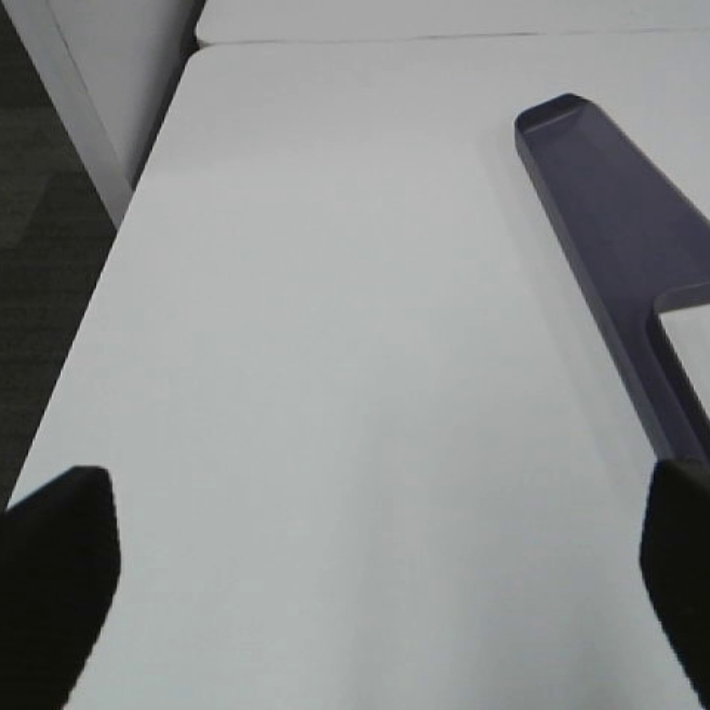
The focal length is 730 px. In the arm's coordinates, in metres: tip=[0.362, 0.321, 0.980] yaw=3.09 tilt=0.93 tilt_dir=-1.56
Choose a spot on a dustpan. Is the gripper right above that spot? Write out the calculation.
Dustpan: at (633, 238)
Where the gripper would land: (407, 687)
Error right in the picture ≈ 0.152 m
Error up in the picture ≈ 0.264 m
Picture right, in the arm's axes = (cos(yaw), sin(yaw)) = (cos(3.09), sin(3.09)) = (-0.999, 0.052)
Picture up, in the arm's axes = (-sin(yaw), cos(yaw)) = (-0.052, -0.999)
Move = error right * picture right + error up * picture up = 0.152 * (-0.999, 0.052) + 0.264 * (-0.052, -0.999) = (-0.166, -0.256) m
New position = tip + move = (0.362, 0.321) + (-0.166, -0.256) = (0.196, 0.065) m
Length of the move = sqrt((-0.166)^2 + (-0.256)^2) = 0.305 m
Lined up (within 0.02 m)? 0.305 >= 0.02, so no
